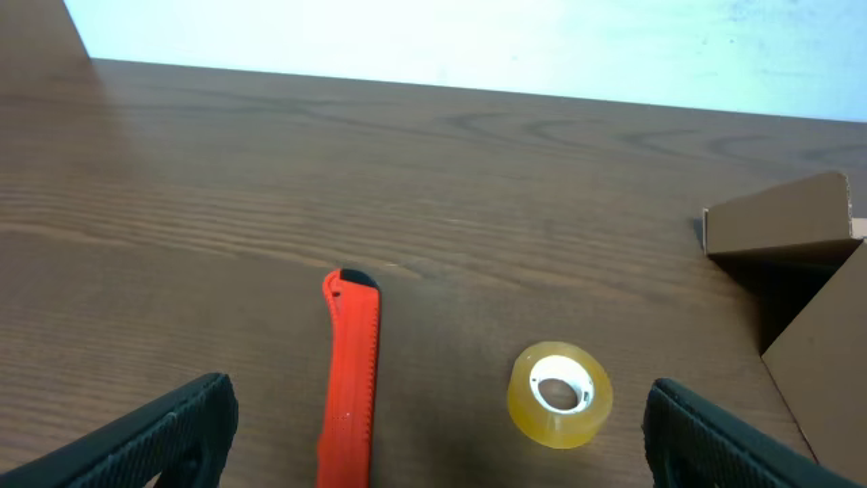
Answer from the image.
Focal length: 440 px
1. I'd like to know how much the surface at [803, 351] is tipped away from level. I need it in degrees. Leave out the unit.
89
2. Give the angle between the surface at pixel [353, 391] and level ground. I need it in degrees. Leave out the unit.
6
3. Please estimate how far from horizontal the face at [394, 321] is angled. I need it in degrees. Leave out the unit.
0
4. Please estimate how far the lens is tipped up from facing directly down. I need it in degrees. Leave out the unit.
48
